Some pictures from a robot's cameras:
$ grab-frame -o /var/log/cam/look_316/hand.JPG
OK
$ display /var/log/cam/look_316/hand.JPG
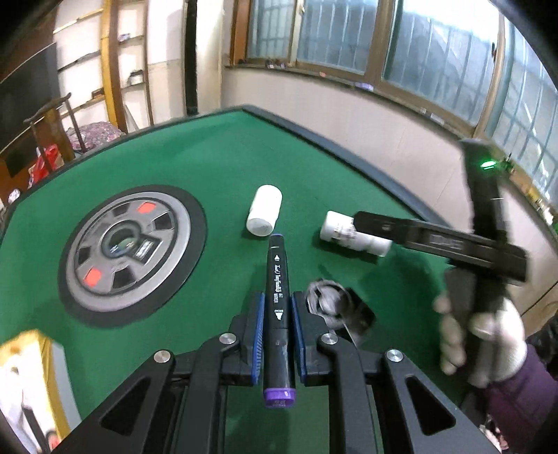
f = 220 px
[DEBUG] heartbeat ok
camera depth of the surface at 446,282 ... 0.143 meters
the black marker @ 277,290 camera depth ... 0.116 meters
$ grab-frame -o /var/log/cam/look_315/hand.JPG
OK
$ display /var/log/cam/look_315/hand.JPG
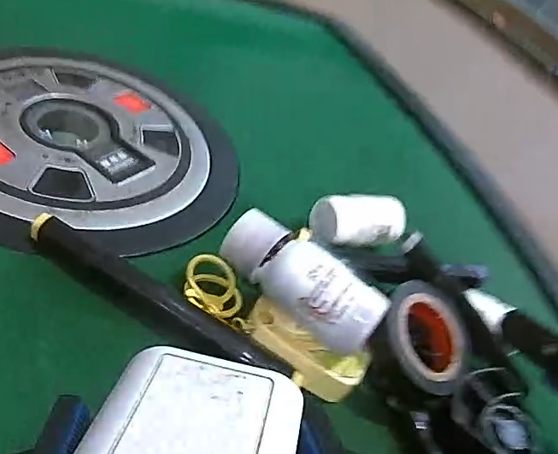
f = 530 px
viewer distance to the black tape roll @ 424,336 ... 0.275 meters
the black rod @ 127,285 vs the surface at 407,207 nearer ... the black rod @ 127,285
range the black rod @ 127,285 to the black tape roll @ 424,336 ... 0.160 meters
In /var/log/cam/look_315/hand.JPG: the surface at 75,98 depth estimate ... 0.349 meters
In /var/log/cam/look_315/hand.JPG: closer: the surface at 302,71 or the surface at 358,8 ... the surface at 302,71
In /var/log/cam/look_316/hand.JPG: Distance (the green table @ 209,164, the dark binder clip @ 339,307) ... 0.319 meters
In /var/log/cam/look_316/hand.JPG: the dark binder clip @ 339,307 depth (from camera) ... 0.164 meters
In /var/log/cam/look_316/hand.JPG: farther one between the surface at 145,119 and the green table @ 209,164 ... the surface at 145,119
